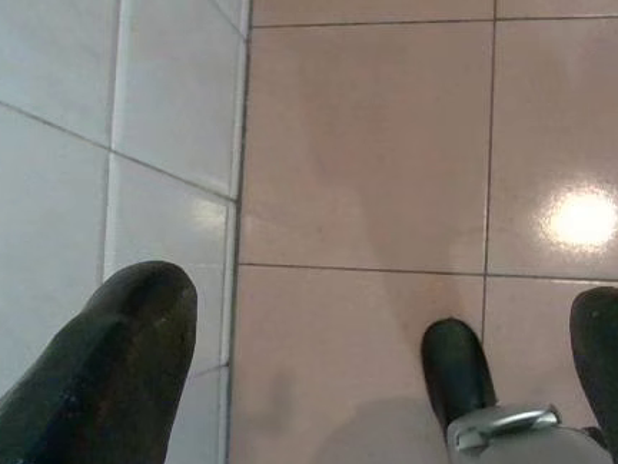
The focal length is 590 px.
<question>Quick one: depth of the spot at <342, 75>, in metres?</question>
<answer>Approx. 0.734 m</answer>
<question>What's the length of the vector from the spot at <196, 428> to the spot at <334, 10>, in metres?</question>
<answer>Approx. 0.534 m</answer>
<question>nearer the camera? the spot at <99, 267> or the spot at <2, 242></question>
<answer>The spot at <2, 242></answer>
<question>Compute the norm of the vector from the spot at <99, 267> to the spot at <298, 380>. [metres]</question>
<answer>Approx. 0.337 m</answer>
